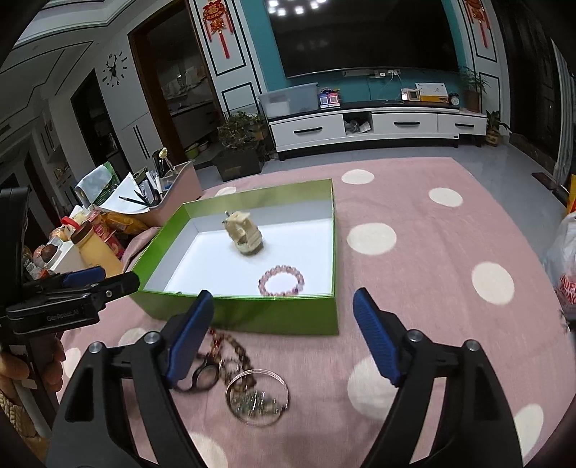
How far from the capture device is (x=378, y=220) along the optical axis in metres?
0.33

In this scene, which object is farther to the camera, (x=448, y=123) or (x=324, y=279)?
(x=448, y=123)

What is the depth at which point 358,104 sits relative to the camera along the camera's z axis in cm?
157.0

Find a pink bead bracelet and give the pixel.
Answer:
(282, 281)

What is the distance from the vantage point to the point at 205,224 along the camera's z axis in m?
0.41

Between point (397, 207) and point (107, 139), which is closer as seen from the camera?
point (397, 207)

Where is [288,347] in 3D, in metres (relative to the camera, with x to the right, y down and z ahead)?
(0.003, 0.119, 0.210)

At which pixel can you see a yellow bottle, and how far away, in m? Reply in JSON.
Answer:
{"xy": [97, 248], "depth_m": 0.339}

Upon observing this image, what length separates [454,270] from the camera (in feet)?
0.71

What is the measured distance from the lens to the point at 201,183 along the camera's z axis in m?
2.02

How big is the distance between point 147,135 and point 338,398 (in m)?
3.03

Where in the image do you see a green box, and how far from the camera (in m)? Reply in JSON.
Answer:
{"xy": [251, 317], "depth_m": 0.203}

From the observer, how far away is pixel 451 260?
0.757 feet

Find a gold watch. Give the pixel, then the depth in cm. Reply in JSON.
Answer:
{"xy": [244, 234], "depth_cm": 31.3}

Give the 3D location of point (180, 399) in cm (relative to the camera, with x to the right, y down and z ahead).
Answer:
(-11.6, 18.4, 17.5)

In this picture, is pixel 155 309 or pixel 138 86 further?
pixel 138 86

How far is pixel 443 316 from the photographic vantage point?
18.2 centimetres

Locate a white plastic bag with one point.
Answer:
[565, 273]

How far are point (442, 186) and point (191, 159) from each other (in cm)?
326.6

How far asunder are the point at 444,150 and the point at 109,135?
16.488 feet

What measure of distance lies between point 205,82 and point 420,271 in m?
4.30

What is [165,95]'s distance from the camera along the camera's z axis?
3.01 meters

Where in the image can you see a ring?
(203, 376)
